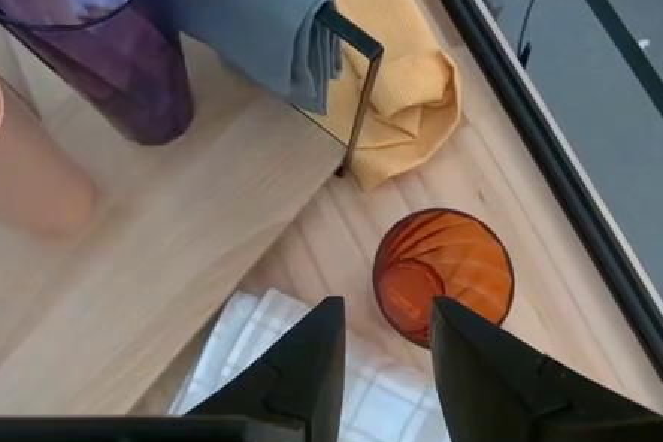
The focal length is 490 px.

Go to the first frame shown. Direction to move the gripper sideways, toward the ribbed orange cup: right.
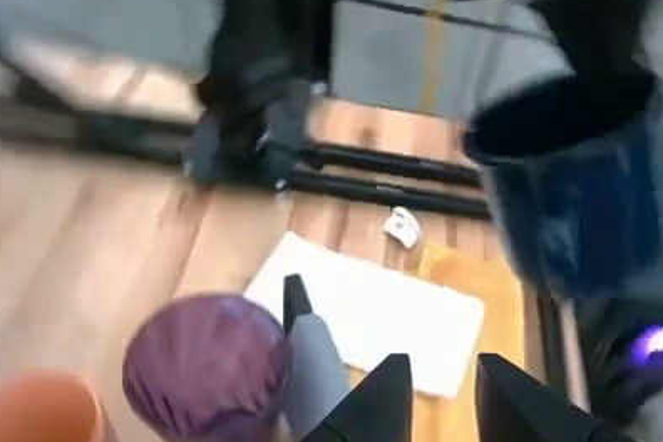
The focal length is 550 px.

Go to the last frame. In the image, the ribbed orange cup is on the left.
